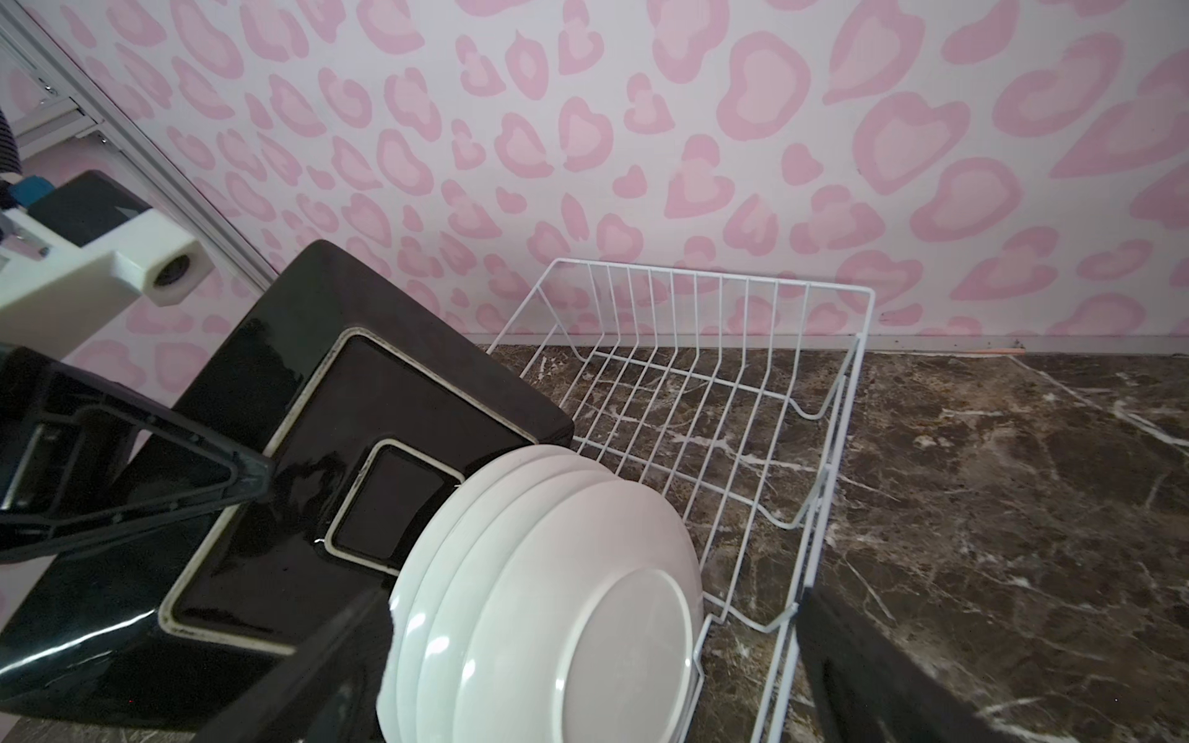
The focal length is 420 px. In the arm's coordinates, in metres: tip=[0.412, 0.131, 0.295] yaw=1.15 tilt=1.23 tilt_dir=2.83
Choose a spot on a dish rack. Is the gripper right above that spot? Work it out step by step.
Dish rack: at (700, 369)
Where the gripper would land: (709, 730)
Gap right in the image ≈ 0.048 m (measured in the arm's xy plane; from this camera angle, the point appears left of the landing spot)
Gap up in the image ≈ 0.309 m
Image right, in the arm's axes = (cos(yaw), sin(yaw)) = (cos(1.15), sin(1.15)) = (0.408, 0.913)
Image up, in the arm's axes = (-sin(yaw), cos(yaw)) = (-0.913, 0.408)
Move = gap right * image right + gap up * image up = 0.048 * (0.408, 0.913) + 0.309 * (-0.913, 0.408) = (-0.263, 0.170) m
Target = tip + move = (0.412, 0.131) + (-0.263, 0.170) = (0.149, 0.301) m
Length of the move = sqrt((-0.263)^2 + 0.170^2) = 0.313 m
Lined up (within 0.02 m)? 0.313 >= 0.02, so no
